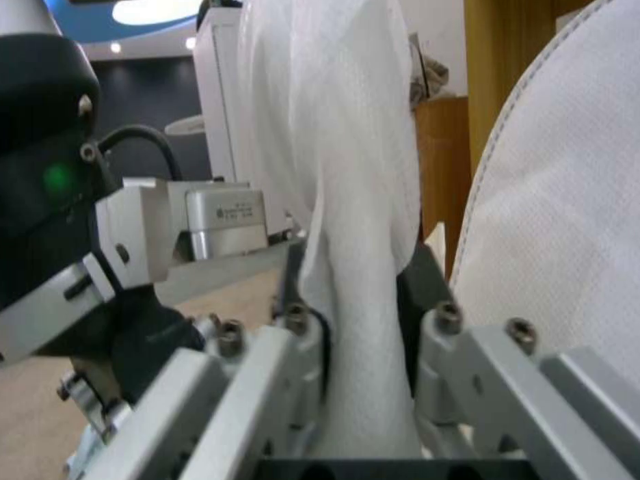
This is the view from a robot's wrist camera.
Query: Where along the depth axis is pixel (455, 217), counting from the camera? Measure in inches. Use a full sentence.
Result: The camera sees pixel (455, 217) at a depth of 41.5 in.
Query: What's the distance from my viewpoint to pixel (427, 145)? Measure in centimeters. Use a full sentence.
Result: The depth of pixel (427, 145) is 102.6 cm.
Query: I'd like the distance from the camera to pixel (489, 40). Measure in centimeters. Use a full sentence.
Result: Pixel (489, 40) has a depth from the camera of 87.4 cm.
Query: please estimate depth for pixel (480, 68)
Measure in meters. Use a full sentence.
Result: Pixel (480, 68) appears at a camera distance of 0.872 m.
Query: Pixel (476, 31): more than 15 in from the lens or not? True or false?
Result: true
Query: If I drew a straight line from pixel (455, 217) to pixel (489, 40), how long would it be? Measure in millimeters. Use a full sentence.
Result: Taking depth into account, pixel (455, 217) and pixel (489, 40) are 386 mm apart.
